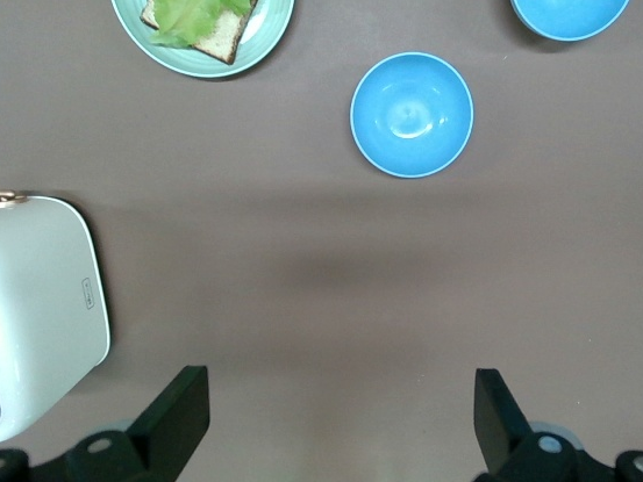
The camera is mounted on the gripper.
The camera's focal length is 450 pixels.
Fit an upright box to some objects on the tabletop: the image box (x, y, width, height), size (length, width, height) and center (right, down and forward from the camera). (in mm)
blue bowl: [350, 52, 123, 126]; [134, 131, 48]; [101, -144, 504] mm

